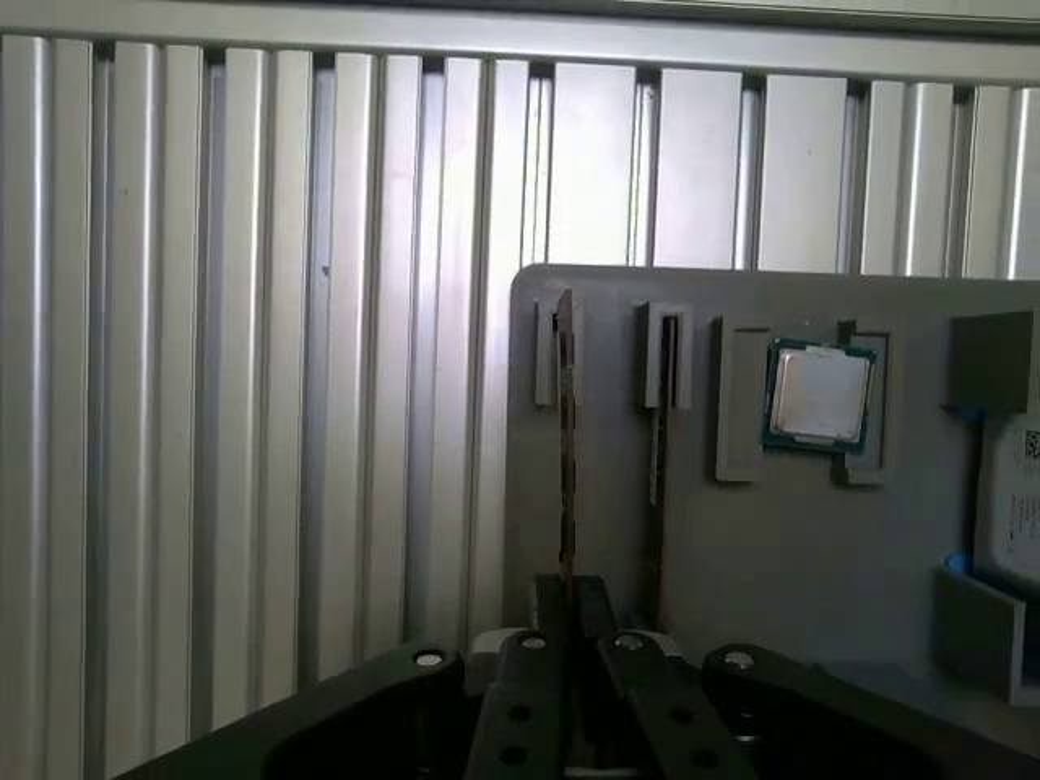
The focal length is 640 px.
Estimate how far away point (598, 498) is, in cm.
23.3
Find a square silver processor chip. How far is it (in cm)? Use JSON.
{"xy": [821, 385], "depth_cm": 22.0}
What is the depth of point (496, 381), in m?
0.235
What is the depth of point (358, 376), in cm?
23.5
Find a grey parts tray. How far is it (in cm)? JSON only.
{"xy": [803, 553], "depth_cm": 23.5}
